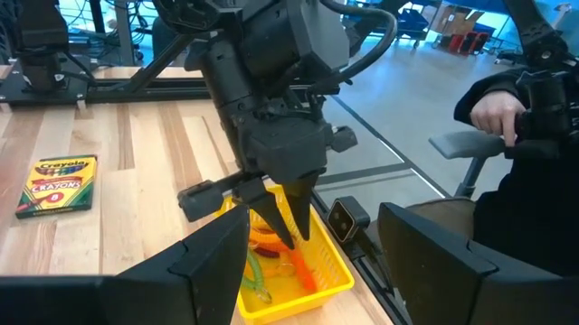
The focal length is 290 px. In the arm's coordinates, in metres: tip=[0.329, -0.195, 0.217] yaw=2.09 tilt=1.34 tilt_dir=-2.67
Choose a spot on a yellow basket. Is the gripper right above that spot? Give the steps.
Yellow basket: pixel (318, 245)
Going straight down, the gripper lands: below the picture
Offset right in the picture ≈ 0.049 m
Offset up in the picture ≈ 0.147 m
Picture right, in the arm's axes = (cos(yaw), sin(yaw)) = (cos(2.09), sin(2.09)) = (-0.496, 0.868)
Picture up, in the arm's axes = (-sin(yaw), cos(yaw)) = (-0.868, -0.496)
Move = offset right · picture right + offset up · picture up = 0.049 · (-0.496, 0.868) + 0.147 · (-0.868, -0.496) = (-0.152, -0.030) m
Target = tip + move = (0.329, -0.195) + (-0.152, -0.030) = (0.177, -0.225) m
Distance to move = √((-0.152)² + (-0.030)²) = 0.155 m
Lined up (within 0.02 m)? 0.155 ≥ 0.02, so no
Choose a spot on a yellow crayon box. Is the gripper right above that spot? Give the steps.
Yellow crayon box: pixel (59, 189)
Going straight down, the gripper lands: below the picture
Offset right in the picture ≈ -0.279 m
Offset up in the picture ≈ 0.211 m
Picture right, in the arm's axes = (cos(yaw), sin(yaw)) = (cos(2.09), sin(2.09)) = (-0.496, 0.868)
Picture up, in the arm's axes = (-sin(yaw), cos(yaw)) = (-0.868, -0.496)
Move = offset right · picture right + offset up · picture up = -0.279 · (-0.496, 0.868) + 0.211 · (-0.868, -0.496) = (-0.045, -0.347) m
Target = tip + move = (0.329, -0.195) + (-0.045, -0.347) = (0.284, -0.542) m
Distance to move = √((-0.045)² + (-0.347)²) = 0.350 m
Lined up (within 0.02 m)? 0.350 ≥ 0.02, so no
